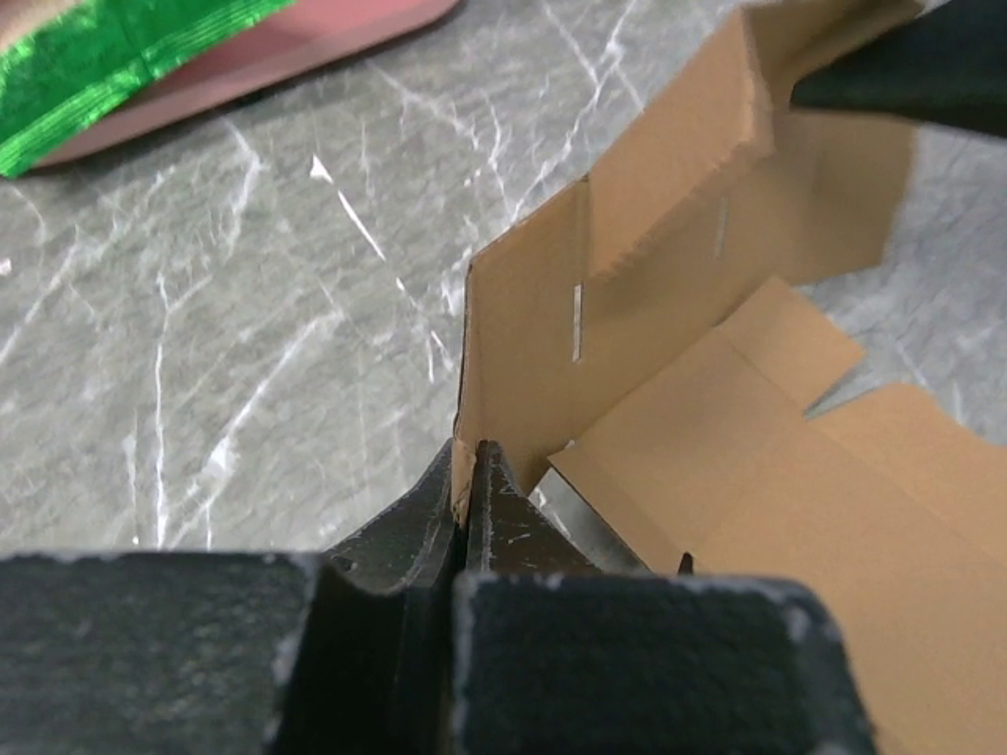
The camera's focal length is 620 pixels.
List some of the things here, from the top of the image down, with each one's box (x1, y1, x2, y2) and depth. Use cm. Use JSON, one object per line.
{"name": "green snack bag", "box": [0, 0, 294, 178], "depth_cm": 31.5}
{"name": "pink plastic tray", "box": [39, 0, 459, 167], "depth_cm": 39.8}

